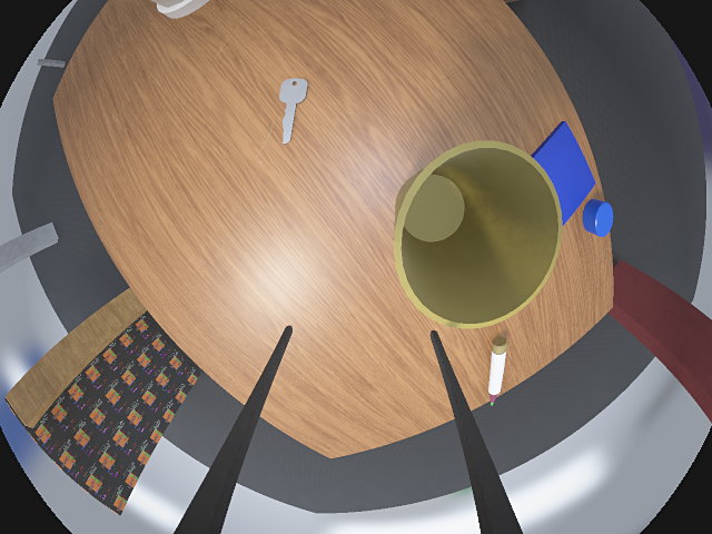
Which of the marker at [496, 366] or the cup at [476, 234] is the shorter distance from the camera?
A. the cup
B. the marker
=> A.
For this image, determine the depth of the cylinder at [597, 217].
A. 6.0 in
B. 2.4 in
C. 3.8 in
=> A.
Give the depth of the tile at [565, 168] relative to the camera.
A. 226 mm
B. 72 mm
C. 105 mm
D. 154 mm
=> D.
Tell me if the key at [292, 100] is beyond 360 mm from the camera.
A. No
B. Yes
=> A.
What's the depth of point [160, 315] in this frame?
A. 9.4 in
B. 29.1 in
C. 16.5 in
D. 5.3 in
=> A.
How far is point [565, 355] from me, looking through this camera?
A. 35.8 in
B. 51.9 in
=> B.
